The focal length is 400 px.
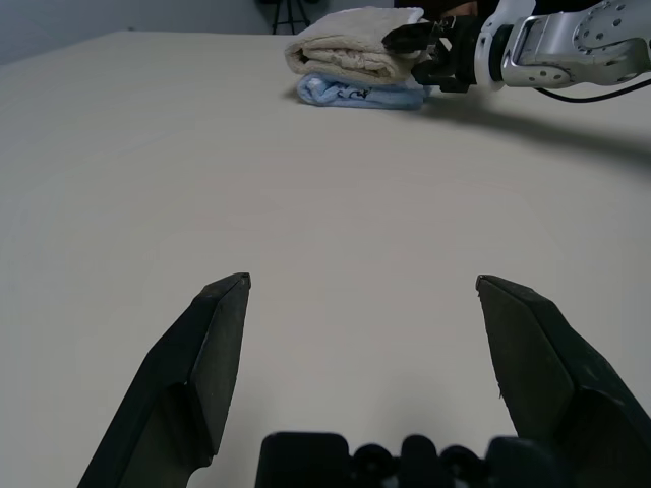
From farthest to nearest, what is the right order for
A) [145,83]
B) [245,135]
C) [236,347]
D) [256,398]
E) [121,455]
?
[145,83]
[245,135]
[256,398]
[236,347]
[121,455]

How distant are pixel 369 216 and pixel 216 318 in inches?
9.54

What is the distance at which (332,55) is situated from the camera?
47.2 cm

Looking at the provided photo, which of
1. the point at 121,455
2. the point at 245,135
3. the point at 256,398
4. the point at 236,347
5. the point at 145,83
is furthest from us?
the point at 145,83

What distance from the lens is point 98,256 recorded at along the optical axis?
1.015ft

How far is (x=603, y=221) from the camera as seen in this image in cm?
29.7

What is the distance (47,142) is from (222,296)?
1.773 ft

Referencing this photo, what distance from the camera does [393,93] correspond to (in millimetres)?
475

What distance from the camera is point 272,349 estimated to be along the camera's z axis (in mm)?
226

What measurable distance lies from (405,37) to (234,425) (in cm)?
40.4

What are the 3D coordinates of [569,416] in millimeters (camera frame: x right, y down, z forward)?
(46, 31, 74)

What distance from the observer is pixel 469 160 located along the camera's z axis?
1.260ft

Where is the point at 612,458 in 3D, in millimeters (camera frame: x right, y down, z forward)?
(49, 35, 68)

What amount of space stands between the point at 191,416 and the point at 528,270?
0.242 meters

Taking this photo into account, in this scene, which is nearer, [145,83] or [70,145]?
[70,145]

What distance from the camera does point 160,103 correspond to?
59.7 cm

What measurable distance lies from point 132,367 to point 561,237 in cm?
29.4

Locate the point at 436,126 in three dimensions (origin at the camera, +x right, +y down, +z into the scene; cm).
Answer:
(12.8, -14.1, 45.0)

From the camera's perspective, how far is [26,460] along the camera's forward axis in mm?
189

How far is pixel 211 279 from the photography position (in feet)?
0.912

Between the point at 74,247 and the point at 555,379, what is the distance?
1.133 feet

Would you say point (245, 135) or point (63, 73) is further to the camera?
point (63, 73)

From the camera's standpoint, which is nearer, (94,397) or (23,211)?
(94,397)
